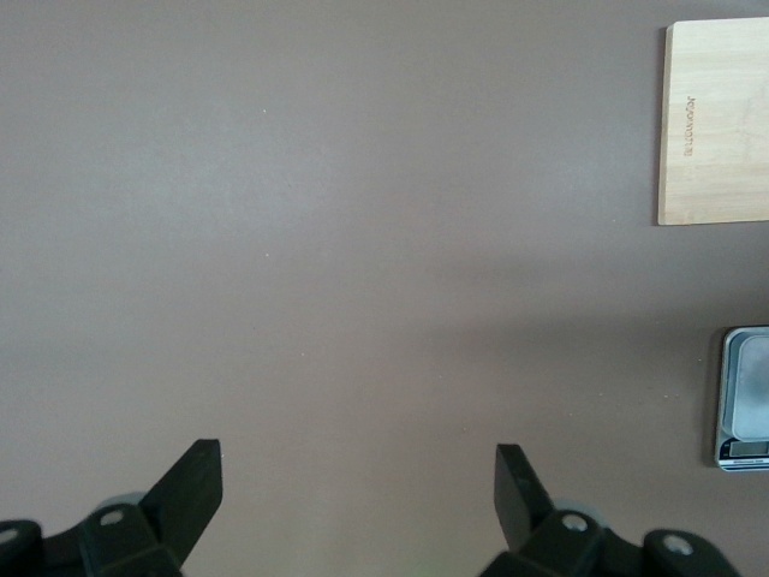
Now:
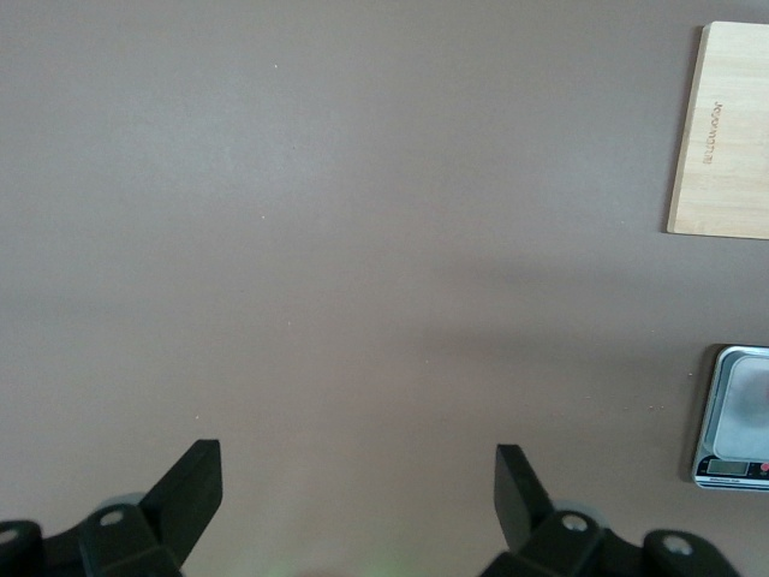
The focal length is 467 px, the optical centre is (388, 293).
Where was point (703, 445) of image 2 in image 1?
[722, 428]
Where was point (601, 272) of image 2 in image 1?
[599, 270]
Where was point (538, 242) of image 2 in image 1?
[535, 248]
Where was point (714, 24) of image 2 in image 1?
[676, 24]
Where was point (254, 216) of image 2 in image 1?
[258, 255]
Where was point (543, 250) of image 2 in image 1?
[541, 256]
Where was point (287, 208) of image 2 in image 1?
[289, 244]
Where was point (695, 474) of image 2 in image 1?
[718, 458]
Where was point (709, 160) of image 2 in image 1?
[690, 152]
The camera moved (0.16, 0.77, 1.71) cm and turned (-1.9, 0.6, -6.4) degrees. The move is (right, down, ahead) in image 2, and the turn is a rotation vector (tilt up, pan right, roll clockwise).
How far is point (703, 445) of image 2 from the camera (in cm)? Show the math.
Match in image 1: (722, 428)
Lens distortion: small
With the camera's turn undone = (722, 428) rotated by (1.9, -0.6, 6.4) degrees = (695, 446)
Shift in x = 695 − 703 = -8 px, too small to triangulate
Depth by eye ≈ 61.6 cm
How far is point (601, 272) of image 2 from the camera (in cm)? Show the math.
Match in image 1: (599, 270)
Lens distortion: small
With the camera's turn undone = (599, 270) rotated by (1.9, -0.6, 6.4) degrees = (596, 278)
Shift in y = 278 − 272 = 6 px, too small to triangulate
Depth by eye ≈ 59.4 cm
